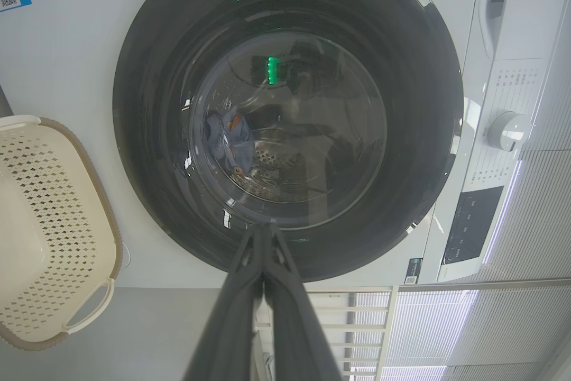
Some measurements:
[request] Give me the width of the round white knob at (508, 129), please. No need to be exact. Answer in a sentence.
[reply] The round white knob at (508, 129) has a width of 6 cm.
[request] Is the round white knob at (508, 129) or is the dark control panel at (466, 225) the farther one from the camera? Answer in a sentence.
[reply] Checking the round white knob at (508, 129) against the dark control panel at (466, 225), the farther from the camera turns out to be the dark control panel.
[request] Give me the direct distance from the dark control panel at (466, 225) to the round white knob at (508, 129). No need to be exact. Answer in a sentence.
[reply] The estimated distance from the round white knob at (508, 129) to the dark control panel at (466, 225) is 17 cm.
